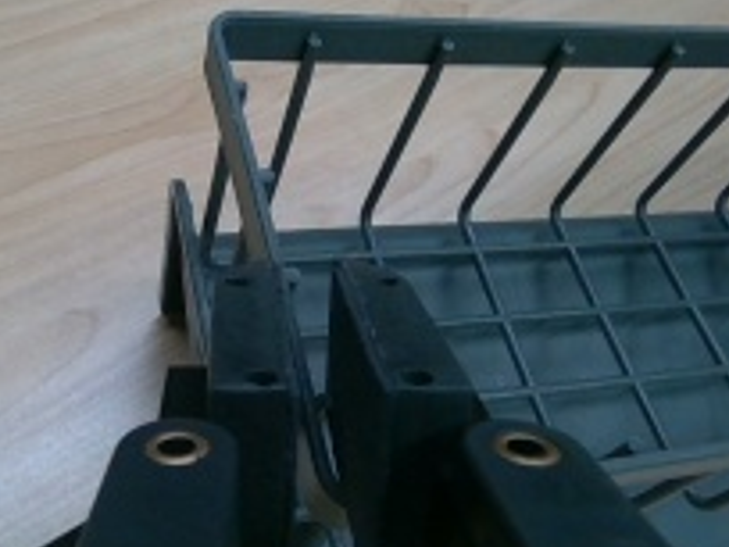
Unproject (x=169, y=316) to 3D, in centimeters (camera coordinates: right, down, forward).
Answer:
(-5.6, 1.2, 21.7)

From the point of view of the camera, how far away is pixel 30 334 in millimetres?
201

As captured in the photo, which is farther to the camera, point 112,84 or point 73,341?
point 112,84

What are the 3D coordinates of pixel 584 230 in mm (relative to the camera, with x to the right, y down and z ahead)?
(65, -13, 252)

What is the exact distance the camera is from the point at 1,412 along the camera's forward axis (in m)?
0.187

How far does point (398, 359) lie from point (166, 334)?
14.4cm

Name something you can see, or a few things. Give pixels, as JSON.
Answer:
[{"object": "single upright wire", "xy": [287, 123]}]

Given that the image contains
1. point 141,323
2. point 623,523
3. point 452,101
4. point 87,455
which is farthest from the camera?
point 452,101

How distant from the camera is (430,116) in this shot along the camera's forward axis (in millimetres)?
300

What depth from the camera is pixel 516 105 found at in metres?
0.319

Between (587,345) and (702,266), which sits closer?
(587,345)

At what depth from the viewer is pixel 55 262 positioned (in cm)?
21.6

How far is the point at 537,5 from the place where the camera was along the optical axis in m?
0.365

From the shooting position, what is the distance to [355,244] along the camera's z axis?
8.83 inches

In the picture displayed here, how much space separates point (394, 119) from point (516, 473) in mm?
236

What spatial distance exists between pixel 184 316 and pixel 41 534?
0.072 m

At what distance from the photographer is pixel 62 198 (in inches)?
9.03

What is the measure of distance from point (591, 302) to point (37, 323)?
157 mm
